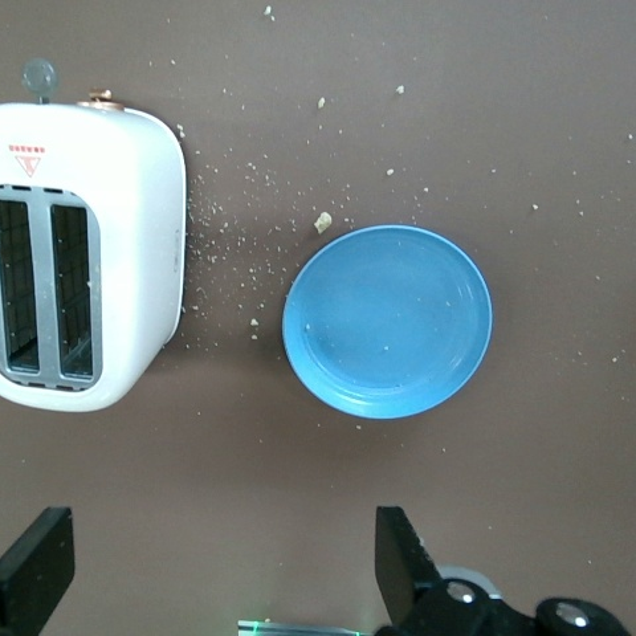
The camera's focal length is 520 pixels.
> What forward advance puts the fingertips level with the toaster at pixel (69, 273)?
In the gripper's forward direction, the gap from the tips to the toaster at pixel (69, 273) measures 8.9 in.
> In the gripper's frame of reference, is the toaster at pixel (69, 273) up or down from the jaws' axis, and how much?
The up/down move of the end effector in its own frame that lines it up with the toaster at pixel (69, 273) is 3.2 in up.
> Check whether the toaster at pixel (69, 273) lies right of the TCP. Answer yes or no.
no
